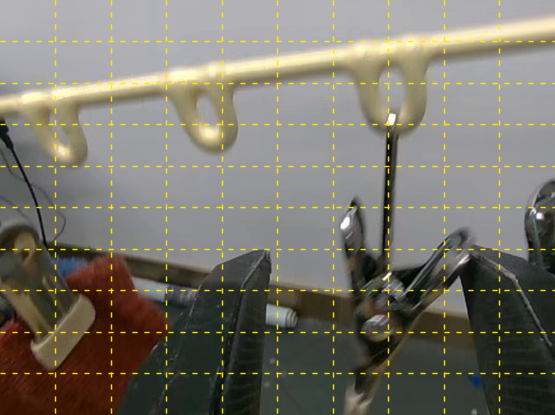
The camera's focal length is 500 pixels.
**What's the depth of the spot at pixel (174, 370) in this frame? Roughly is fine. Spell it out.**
seven centimetres

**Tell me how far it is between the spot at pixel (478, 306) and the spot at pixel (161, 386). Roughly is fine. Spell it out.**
six centimetres

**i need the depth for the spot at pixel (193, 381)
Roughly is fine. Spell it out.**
six centimetres

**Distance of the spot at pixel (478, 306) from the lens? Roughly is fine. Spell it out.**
nine centimetres

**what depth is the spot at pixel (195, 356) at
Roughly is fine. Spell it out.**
seven centimetres

